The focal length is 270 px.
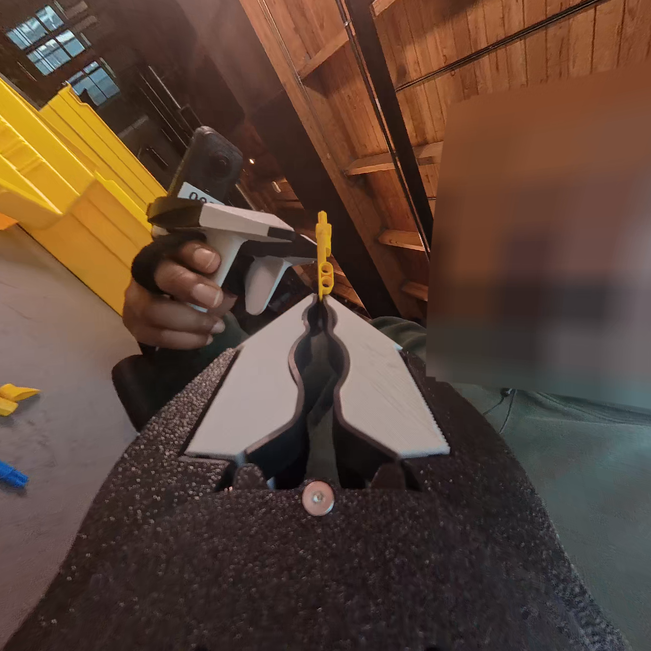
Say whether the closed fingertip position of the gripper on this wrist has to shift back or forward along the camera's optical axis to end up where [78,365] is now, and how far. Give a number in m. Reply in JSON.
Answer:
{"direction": "forward", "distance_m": 0.062}

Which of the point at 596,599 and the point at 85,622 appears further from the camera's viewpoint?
the point at 596,599

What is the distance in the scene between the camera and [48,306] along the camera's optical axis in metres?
0.24

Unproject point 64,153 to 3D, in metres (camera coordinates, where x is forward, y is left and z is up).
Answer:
(0.294, 0.281, 0.185)

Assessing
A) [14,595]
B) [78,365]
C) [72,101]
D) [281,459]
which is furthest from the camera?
[72,101]

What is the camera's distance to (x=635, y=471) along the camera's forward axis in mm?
186

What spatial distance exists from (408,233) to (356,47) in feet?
7.92

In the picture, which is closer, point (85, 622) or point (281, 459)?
point (85, 622)

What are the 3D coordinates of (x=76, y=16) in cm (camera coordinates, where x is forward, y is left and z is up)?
(325.7, 297.0, 368.9)

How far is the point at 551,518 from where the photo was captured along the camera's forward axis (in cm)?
17.8

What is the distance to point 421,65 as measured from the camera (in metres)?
2.50

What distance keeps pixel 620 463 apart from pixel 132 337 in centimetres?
46.6

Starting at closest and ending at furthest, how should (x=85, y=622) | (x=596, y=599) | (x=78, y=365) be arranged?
(x=85, y=622), (x=596, y=599), (x=78, y=365)

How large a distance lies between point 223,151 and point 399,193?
417.1 centimetres

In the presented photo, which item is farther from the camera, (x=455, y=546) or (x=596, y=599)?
(x=596, y=599)

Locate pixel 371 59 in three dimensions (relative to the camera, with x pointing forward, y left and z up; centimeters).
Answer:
(236.0, -39.7, 229.6)

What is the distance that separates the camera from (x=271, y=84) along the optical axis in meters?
3.34

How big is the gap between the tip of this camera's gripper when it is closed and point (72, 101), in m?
0.69

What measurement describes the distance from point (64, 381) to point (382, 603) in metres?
0.24

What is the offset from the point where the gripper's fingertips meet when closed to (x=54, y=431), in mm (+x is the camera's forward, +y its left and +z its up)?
(4, 155, -75)

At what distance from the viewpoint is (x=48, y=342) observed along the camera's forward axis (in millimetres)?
209

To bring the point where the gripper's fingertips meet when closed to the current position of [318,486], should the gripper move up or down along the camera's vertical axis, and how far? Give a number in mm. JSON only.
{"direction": "down", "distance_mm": 47}

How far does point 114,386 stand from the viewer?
0.23 meters

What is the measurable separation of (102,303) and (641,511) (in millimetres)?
515

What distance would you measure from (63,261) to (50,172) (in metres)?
0.10

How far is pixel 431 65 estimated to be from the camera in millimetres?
2445

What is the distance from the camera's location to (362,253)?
463.4 cm
